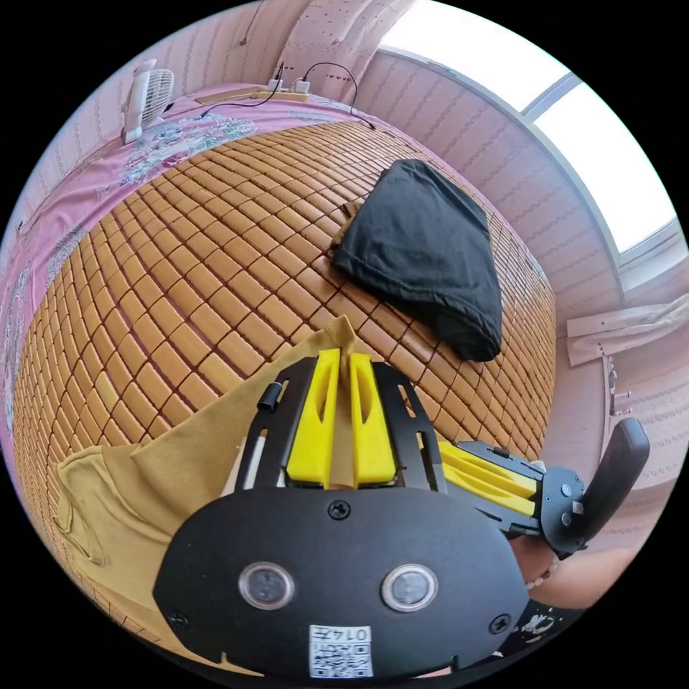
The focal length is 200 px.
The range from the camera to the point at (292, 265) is 249 mm.
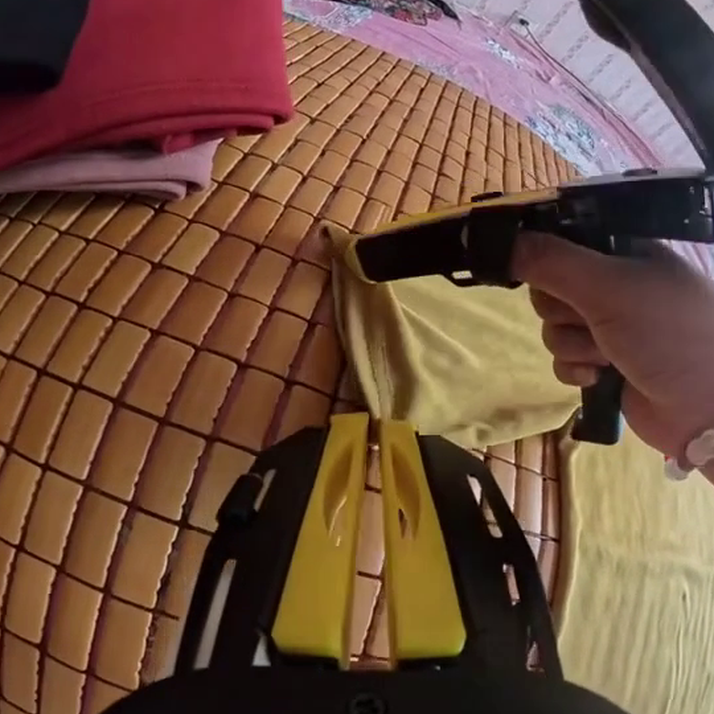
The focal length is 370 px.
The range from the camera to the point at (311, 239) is 306 mm.
